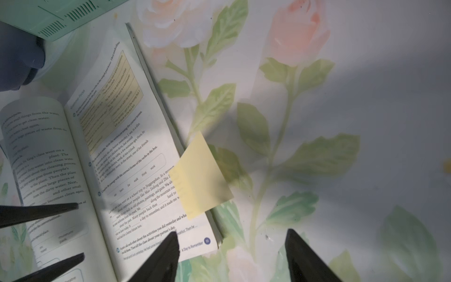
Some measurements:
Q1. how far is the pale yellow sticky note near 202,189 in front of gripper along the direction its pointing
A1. Looks like 52 mm.

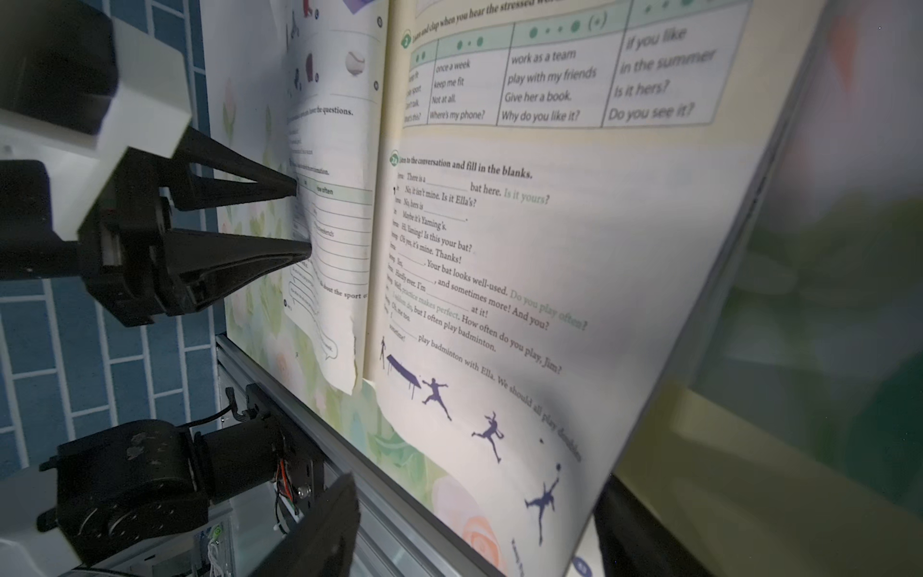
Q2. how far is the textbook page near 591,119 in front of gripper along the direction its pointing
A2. Looks like 48 mm.

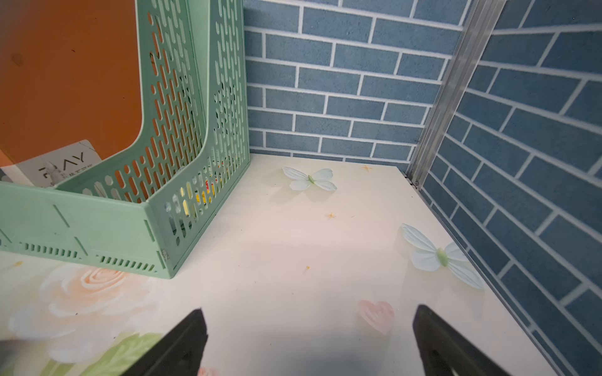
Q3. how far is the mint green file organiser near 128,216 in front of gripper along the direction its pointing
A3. Looks like 92 mm.

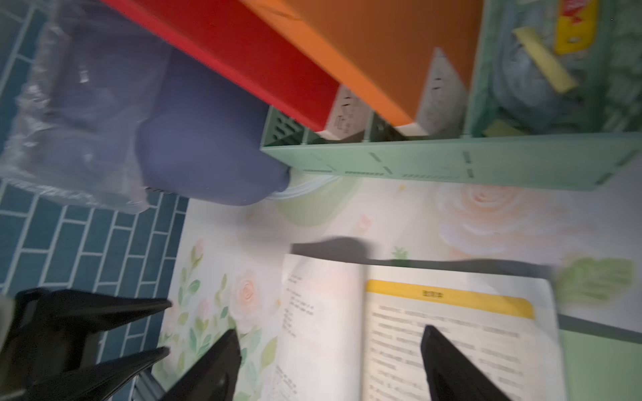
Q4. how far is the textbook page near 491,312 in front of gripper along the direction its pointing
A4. Looks like 78 mm.

